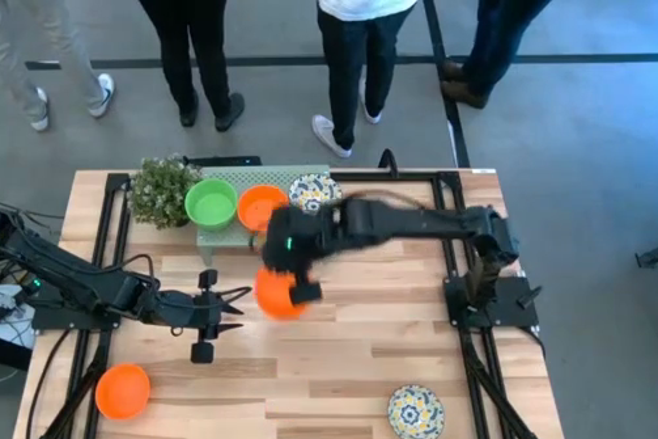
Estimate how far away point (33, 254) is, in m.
0.683
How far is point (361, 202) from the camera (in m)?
0.628
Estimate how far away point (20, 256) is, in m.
0.674
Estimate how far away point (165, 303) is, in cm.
70.4
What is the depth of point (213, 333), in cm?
82.0
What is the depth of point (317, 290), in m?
0.760
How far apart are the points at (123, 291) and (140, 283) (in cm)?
3.3
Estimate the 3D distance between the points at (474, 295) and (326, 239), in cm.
44.8
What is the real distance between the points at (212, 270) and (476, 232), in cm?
48.8
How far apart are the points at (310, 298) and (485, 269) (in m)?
0.336
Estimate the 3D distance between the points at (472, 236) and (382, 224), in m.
0.148
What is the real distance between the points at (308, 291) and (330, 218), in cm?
16.3
